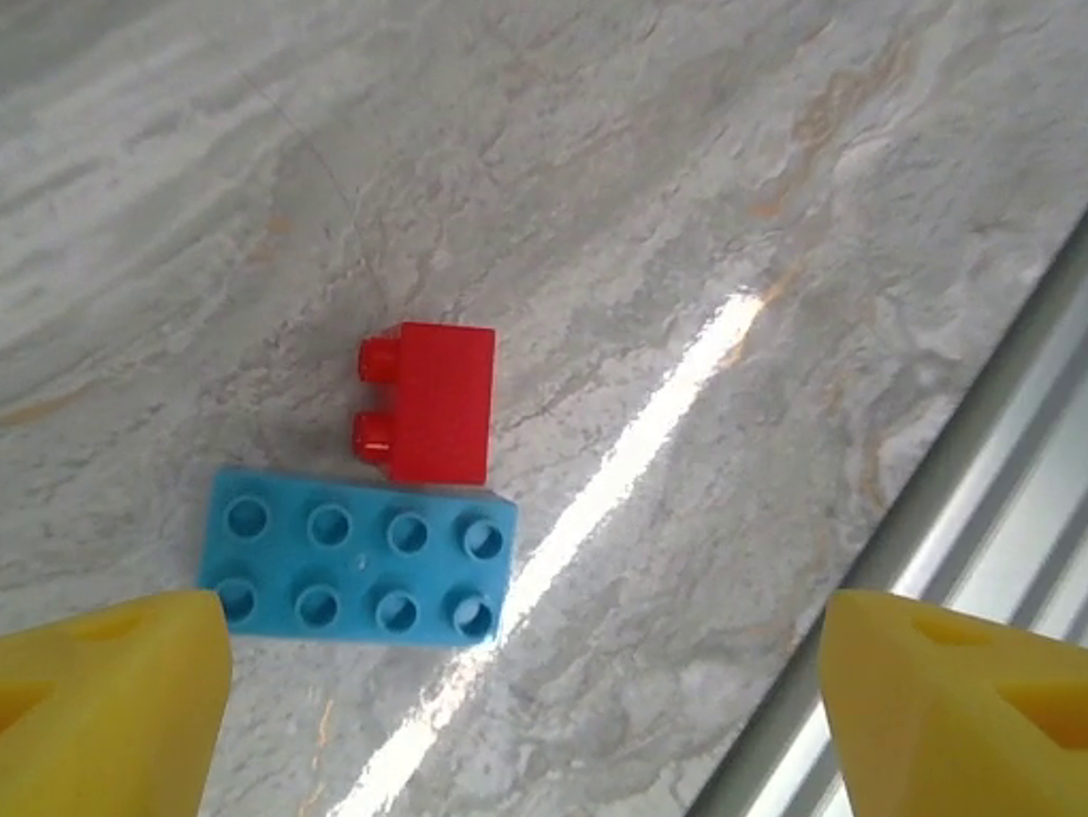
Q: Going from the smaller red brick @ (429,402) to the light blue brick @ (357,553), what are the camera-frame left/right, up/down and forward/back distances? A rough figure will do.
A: 2 centimeters to the left / 3 centimeters down / 1 centimeter forward
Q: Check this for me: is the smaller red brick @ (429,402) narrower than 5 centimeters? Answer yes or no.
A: yes
